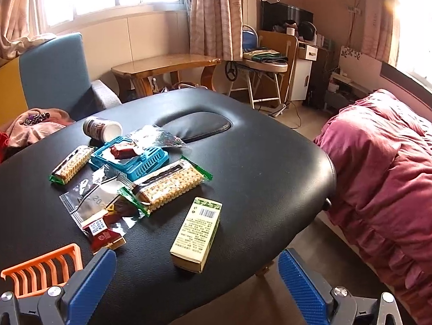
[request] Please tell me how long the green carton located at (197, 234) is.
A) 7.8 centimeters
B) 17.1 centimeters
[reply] A
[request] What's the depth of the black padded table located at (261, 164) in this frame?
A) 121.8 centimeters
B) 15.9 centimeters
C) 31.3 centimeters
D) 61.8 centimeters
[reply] C
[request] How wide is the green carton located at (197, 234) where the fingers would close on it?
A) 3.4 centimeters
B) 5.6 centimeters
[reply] A
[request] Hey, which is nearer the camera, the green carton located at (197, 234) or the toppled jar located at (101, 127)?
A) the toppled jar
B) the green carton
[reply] B
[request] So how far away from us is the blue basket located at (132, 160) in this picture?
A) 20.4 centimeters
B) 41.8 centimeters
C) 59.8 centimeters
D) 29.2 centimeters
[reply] D
